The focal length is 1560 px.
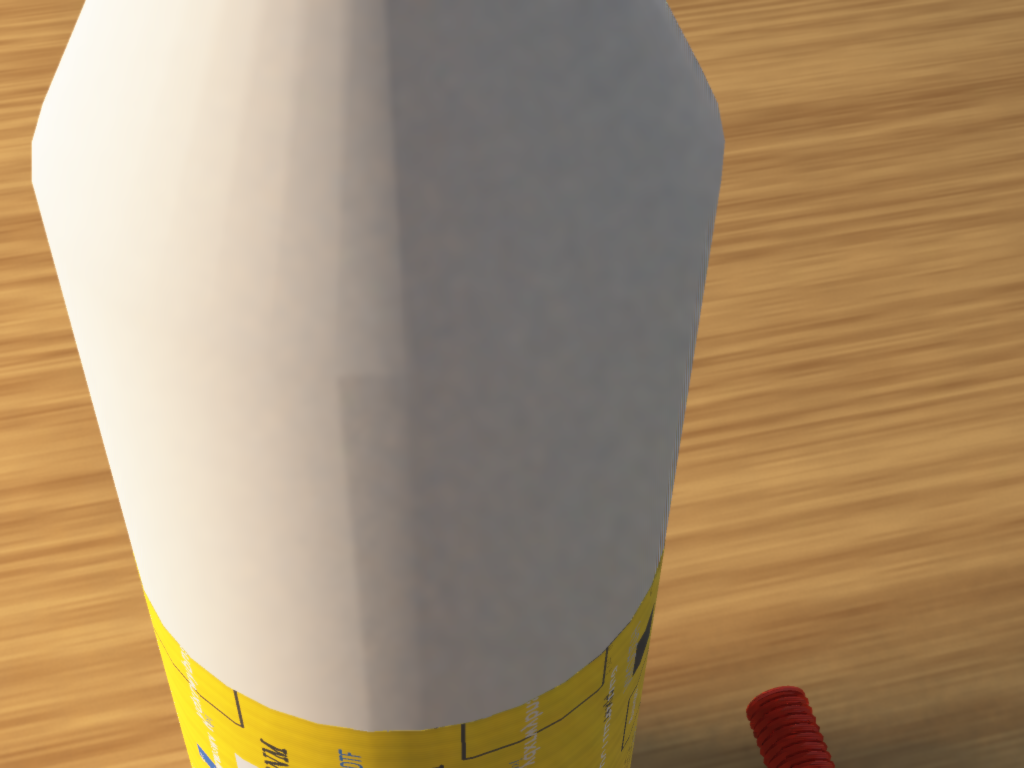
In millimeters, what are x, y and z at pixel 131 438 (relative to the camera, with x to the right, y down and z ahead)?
(-49, 7, 199)

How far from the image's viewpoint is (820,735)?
378 mm

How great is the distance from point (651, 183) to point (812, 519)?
287 millimetres

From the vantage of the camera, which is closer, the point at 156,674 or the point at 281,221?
the point at 281,221

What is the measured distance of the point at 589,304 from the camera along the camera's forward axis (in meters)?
0.18

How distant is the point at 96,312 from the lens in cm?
18.3

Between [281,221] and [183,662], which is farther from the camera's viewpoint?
[183,662]

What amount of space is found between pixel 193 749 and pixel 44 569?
0.18m

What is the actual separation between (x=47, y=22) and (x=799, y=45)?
292mm

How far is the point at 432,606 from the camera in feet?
0.67

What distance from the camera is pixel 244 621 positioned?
215 millimetres

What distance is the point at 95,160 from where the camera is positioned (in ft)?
0.58

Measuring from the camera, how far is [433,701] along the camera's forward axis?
0.732 feet

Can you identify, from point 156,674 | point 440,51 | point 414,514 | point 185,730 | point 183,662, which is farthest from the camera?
point 156,674

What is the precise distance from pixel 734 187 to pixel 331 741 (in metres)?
0.35

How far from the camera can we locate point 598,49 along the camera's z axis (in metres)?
0.17

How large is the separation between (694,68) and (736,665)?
9.93 inches

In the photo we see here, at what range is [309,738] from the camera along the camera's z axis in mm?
233

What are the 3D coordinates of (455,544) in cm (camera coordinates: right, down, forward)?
(-0.7, 2.0, 19.6)

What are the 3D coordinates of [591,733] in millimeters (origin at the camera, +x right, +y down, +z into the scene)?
(13, 57, 255)

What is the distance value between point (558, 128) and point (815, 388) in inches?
12.98

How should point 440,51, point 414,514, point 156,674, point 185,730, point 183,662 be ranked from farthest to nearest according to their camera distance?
point 156,674
point 185,730
point 183,662
point 414,514
point 440,51
